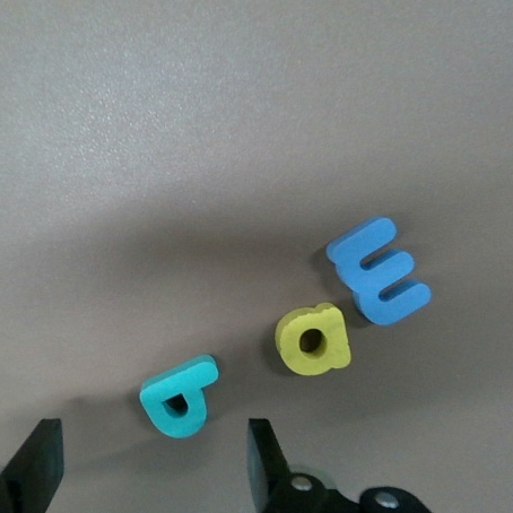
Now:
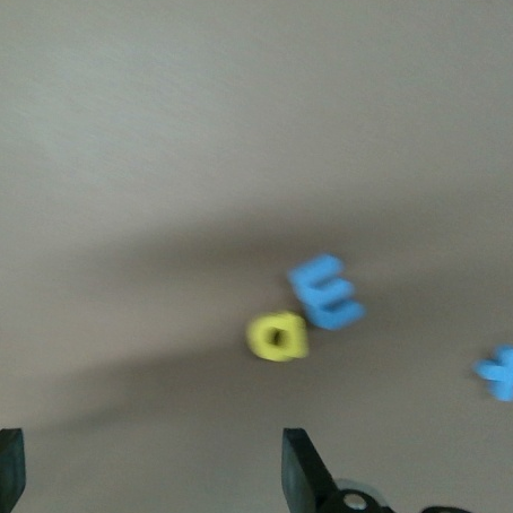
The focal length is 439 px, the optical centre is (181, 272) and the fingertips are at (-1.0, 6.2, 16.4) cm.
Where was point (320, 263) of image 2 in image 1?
[370, 230]
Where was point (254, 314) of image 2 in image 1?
[278, 311]
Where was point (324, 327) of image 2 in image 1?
[377, 321]
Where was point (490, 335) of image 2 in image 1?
out of view
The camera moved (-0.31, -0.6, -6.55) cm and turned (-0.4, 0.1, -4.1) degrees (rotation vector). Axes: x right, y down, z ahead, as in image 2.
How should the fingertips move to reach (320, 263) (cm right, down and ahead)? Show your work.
Same point in image 1: (370, 230)
Lens distortion: small
Without the rotation = (370, 230) rotated by (0.4, -0.1, 4.1) degrees = (372, 241)
Parallax in x = 372 - 320 = 52 px
Pixels from centre = 372 - 181 = 191 px
Depth = (focal length · move right - pixels from centre · move ahead) / parallax = (439 · (-0.31) - 191 · (-6.55)) / 52 = (-136.09 - (-1251.05)) / 52 = 1114.96 / 52 = 21.4 cm
Right of the camera = (x - centre x) · depth / focal length = (320 - 181) · 21.4 / 439 = 6.8 cm
Down from the camera = (y - centre y) · depth / focal length = (263 - 272) · 21.4 / 439 = -0.4 cm
From the fingertips = (right, down, depth) - fingertips = (6.8, -0.4, 21.4) - (-1.0, 6.2, 16.4) = (7.8, -6.6, 5.0) cm
Between the fingers? no
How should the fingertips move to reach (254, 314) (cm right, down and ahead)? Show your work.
Same point in image 1: (278, 311)
Lens distortion: small
Without the rotation = (278, 311) rotated by (0.4, -0.1, 4.1) degrees = (274, 315)
Parallax in x = 274 - 254 = 20 px
Pixels from centre = 274 - 181 = 93 px
Depth = (focal length · move right - pixels from centre · move ahead) / parallax = (439 · (-0.31) - 93 · (-6.55)) / 20 = (-136.09 - (-609.15)) / 20 = 473.06 / 20 = 23.7 cm
Right of the camera = (x - centre x) · depth / focal length = (254 - 181) · 23.7 / 439 = 3.9 cm
Down from the camera = (y - centre y) · depth / focal length = (314 - 272) · 23.7 / 439 = 2.3 cm
From the fingertips = (right, down, depth) - fingertips = (3.9, 2.3, 23.7) - (-1.0, 6.2, 16.4) = (4.9, -3.9, 7.3) cm
Between the fingers? no
